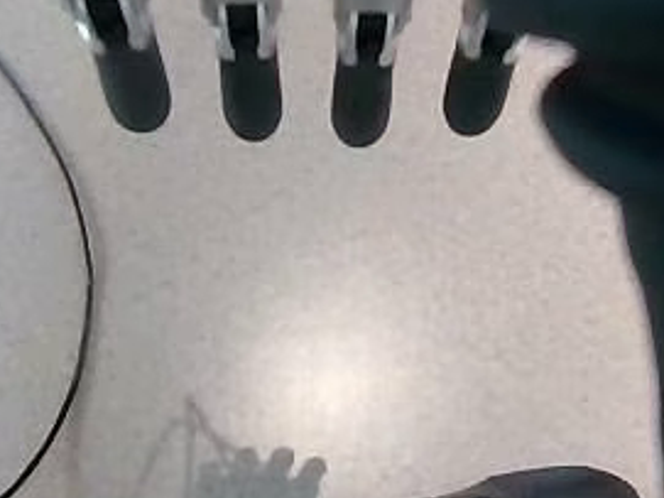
In the depth comparison of the surface at (652, 251) and the surface at (395, 153), the closer one is the surface at (652, 251).
Of the two, the surface at (432, 143) and the surface at (33, 398), the one nearest the camera is the surface at (33, 398).
The camera sees the surface at (67, 170) at a depth of 59 cm.
The camera is separated from the surface at (523, 263) by 57 cm.
A straight line from the surface at (523, 263) to the surface at (652, 251) would be 52 cm long.
The z-distance from the camera to the surface at (589, 442) is 52 cm.
